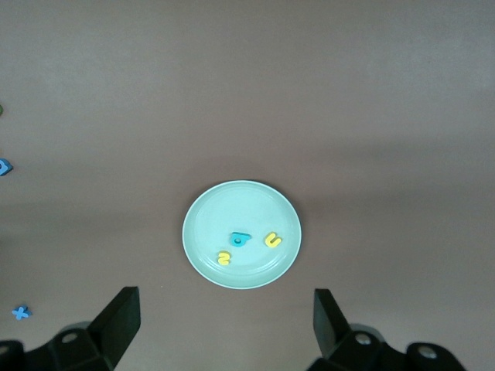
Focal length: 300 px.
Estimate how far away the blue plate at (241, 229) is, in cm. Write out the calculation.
Actual size ~ 19.7 cm
Edges: (182, 234), (301, 234)
Size in pixels = 301 - 182 = 119 px
Distance from the camera = focal length * actual size / size in pixels = 300 * 19.7 / 119 = 49.7 cm
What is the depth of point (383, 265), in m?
0.544
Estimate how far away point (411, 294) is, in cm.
56.1
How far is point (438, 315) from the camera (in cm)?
57.5
